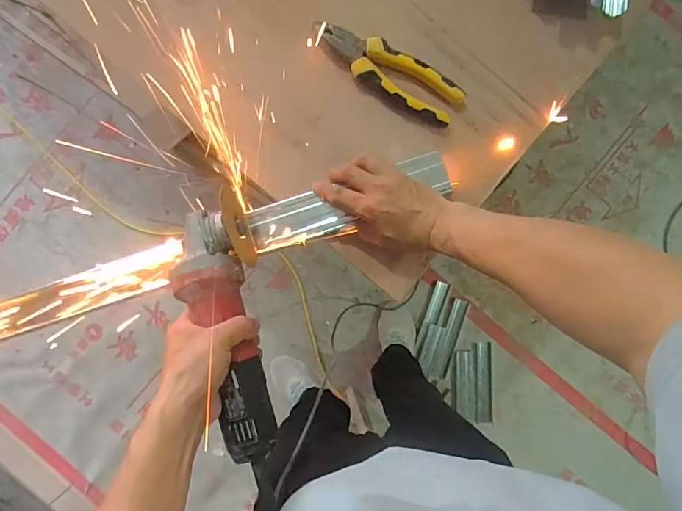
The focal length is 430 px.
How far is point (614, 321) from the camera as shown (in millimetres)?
276

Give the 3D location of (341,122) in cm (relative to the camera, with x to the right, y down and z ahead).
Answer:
(0.0, -15.8, 51.3)

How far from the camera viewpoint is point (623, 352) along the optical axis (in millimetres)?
273

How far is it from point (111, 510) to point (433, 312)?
1006 millimetres

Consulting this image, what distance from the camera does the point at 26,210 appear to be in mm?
1281

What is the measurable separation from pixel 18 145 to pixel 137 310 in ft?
1.966

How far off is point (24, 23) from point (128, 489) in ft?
4.876

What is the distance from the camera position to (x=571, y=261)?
31.2 centimetres

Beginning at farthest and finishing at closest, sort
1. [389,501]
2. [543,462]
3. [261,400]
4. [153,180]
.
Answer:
[153,180], [543,462], [261,400], [389,501]

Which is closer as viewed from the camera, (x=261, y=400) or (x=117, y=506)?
(x=117, y=506)

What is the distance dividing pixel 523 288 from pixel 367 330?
2.974 ft

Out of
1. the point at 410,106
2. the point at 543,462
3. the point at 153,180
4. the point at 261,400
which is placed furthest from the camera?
the point at 153,180

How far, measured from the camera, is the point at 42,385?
1262 mm

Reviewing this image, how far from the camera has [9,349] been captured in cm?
121.2

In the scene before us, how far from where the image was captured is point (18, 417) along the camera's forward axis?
49.26 inches

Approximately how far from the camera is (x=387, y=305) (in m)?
1.215

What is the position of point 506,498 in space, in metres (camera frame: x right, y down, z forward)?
(0.113, 0.165, 0.293)

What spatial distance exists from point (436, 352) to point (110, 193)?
1.063 meters

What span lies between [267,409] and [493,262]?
27.5 cm

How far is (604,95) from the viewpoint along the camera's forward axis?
4.001ft

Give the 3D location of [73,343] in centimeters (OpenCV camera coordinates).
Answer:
(-78.3, 25.9, 125.7)

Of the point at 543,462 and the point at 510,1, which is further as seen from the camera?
the point at 543,462

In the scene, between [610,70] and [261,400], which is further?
[610,70]
